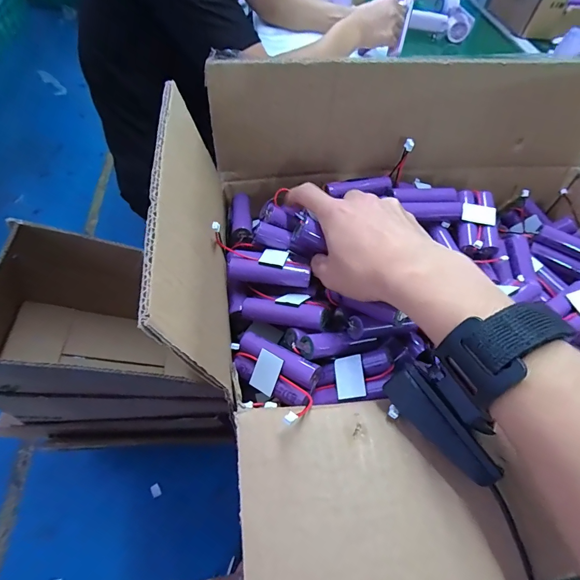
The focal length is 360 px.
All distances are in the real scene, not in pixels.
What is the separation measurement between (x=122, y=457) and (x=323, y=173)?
93.4 cm

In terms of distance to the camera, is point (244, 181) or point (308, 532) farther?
point (244, 181)

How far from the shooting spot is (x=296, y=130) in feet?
1.070

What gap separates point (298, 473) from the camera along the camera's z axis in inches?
8.12

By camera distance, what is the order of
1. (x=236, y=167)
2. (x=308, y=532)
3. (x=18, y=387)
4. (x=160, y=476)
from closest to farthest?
(x=308, y=532), (x=236, y=167), (x=18, y=387), (x=160, y=476)

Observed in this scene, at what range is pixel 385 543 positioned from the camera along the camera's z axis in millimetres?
186

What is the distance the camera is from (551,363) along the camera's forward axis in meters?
0.157

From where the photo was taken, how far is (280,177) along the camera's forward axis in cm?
36.6

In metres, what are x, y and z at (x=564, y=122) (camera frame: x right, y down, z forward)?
(0.276, -0.169, 0.357)

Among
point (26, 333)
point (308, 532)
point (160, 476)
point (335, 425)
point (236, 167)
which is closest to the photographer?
point (308, 532)

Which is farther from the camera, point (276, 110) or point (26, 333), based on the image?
point (26, 333)

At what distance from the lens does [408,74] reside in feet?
1.007

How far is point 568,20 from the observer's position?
99.3 centimetres

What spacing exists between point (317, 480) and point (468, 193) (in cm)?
31.0

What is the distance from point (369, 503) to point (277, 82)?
31.0 centimetres

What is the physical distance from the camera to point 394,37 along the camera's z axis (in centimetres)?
73.4

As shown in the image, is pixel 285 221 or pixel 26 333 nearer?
pixel 285 221

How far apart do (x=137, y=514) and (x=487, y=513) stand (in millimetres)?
1053

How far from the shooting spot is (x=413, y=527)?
0.189 meters

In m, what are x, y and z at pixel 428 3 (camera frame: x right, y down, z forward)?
(0.462, -0.955, 1.182)

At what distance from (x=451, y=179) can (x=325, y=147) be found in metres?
0.159

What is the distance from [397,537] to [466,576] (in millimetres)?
35

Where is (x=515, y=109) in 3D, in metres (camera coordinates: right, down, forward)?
(0.218, -0.175, 0.344)
